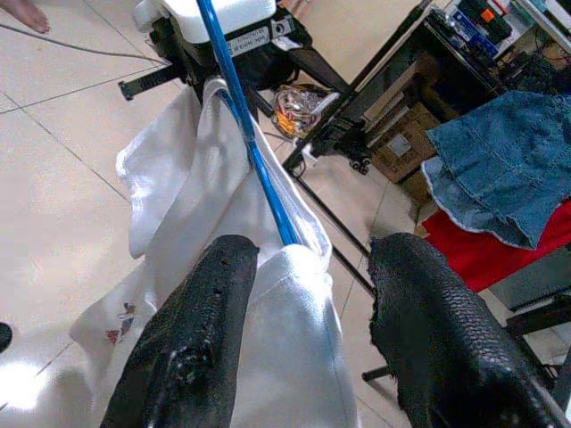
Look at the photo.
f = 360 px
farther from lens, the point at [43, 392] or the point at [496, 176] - the point at [496, 176]
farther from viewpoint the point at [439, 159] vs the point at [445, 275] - the point at [439, 159]
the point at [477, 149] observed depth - 100.7 centimeters
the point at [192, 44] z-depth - 20.8 centimeters
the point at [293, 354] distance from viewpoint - 10.6 centimeters
